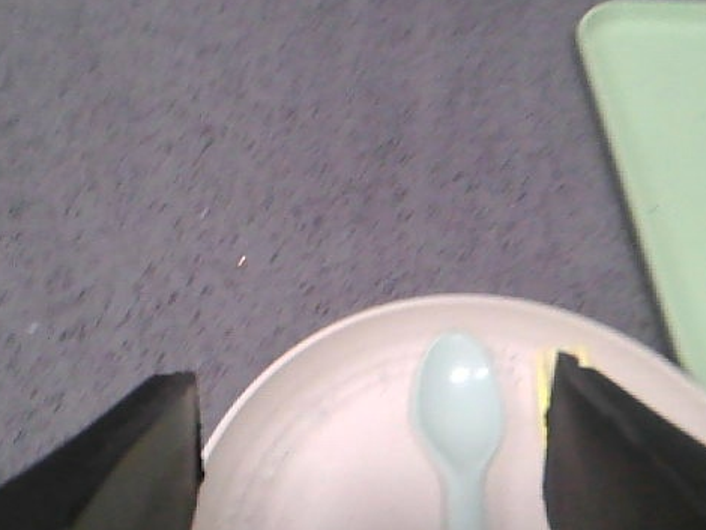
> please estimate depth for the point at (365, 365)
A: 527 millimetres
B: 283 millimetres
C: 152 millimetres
B
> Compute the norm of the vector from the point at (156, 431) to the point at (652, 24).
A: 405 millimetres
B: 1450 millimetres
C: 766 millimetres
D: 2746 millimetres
A
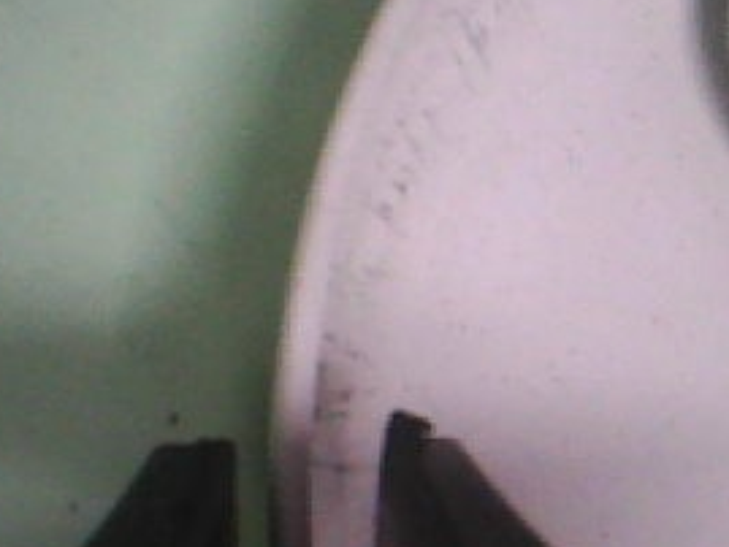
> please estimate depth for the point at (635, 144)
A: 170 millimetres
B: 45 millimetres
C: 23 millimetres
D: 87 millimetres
A
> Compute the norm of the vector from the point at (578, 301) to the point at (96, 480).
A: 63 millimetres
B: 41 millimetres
A
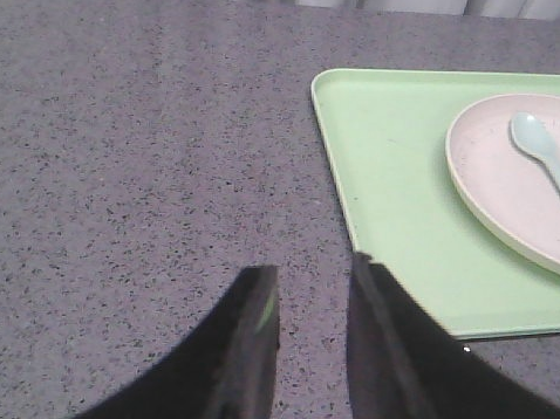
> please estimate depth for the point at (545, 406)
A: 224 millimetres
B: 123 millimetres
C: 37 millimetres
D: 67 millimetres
D
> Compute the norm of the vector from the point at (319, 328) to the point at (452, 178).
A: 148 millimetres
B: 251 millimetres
A
